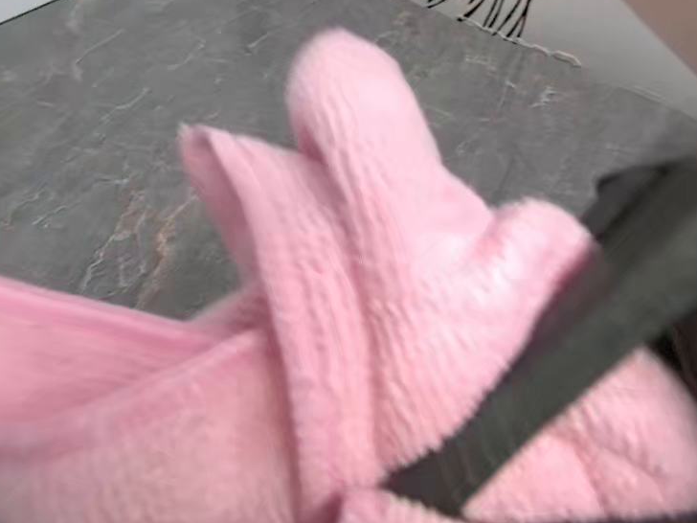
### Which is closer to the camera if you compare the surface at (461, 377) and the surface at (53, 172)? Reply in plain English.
The surface at (461, 377) and the surface at (53, 172) differ in depth, and the closer of them is the surface at (461, 377).

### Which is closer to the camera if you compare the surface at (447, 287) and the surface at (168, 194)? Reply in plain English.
The surface at (447, 287) and the surface at (168, 194) differ in depth, and the closer of them is the surface at (447, 287).

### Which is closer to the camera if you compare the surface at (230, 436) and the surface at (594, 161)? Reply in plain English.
The surface at (230, 436) and the surface at (594, 161) differ in depth, and the closer of them is the surface at (230, 436).

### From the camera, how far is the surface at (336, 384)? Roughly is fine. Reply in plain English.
Measured from the camera, the surface at (336, 384) is 9 cm away.

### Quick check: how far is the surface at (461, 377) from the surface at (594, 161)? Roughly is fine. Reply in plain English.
From the surface at (461, 377) to the surface at (594, 161) it is 40 cm.

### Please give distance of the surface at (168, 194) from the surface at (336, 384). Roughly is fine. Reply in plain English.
The distance from the surface at (168, 194) to the surface at (336, 384) is 35 cm.

